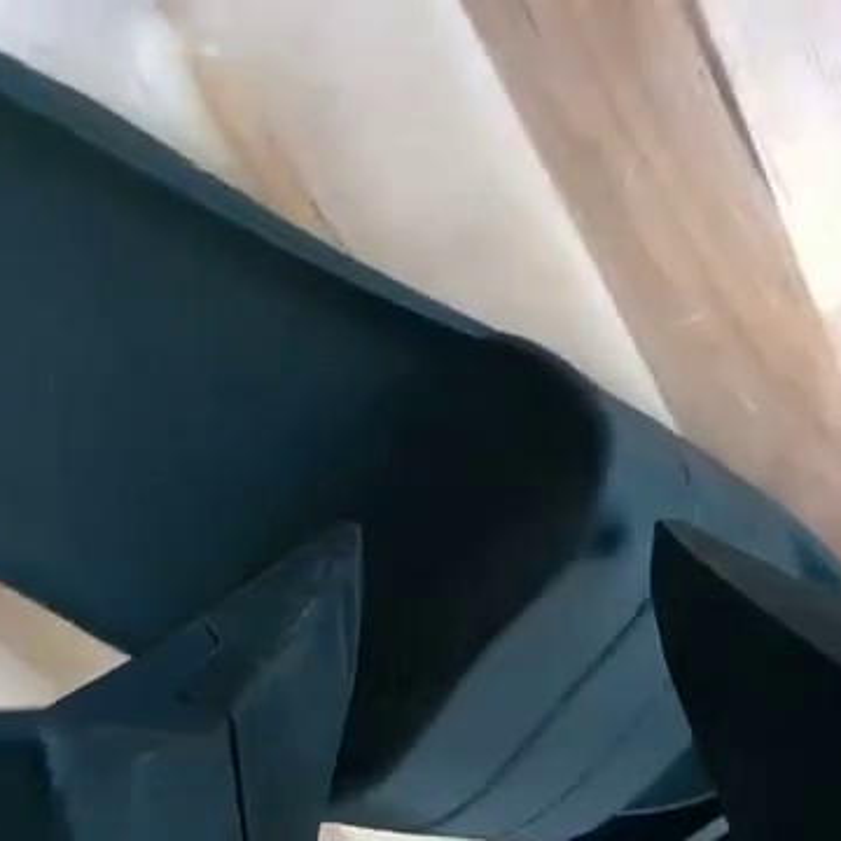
- What move in the gripper's own frame would carry the fingertips to the black slide seen at (x=153, y=351) in centimetres?
- 7.2 cm left, 1.4 cm up, 5.7 cm forward.
